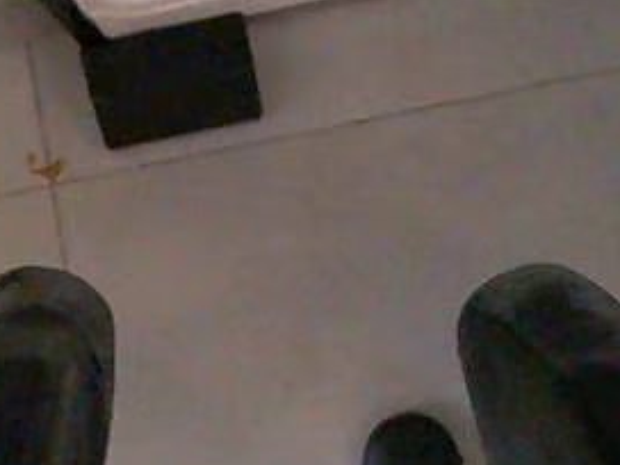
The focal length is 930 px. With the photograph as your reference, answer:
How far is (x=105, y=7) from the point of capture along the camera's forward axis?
54.2cm

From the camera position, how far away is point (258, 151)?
0.64 m

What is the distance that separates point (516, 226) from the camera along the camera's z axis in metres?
0.64

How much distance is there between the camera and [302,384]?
0.63 m

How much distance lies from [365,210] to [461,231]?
6.6 cm

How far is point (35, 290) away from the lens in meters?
0.09

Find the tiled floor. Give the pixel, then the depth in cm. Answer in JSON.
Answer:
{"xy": [404, 181], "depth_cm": 64.1}

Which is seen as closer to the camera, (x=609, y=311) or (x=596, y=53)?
(x=609, y=311)

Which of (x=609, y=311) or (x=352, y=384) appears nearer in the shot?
(x=609, y=311)

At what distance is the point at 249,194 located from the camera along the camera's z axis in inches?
25.24

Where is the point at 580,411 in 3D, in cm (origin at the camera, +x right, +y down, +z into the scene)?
(2.1, 1.4, 7.5)

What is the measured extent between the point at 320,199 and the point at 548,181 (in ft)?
0.51

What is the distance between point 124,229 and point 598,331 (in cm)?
57.5

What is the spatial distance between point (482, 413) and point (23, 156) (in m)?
0.59

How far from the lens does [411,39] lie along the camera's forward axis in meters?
0.64

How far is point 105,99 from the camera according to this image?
24.23 inches

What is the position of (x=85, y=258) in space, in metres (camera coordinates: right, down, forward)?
(-0.159, 0.018, 0.641)
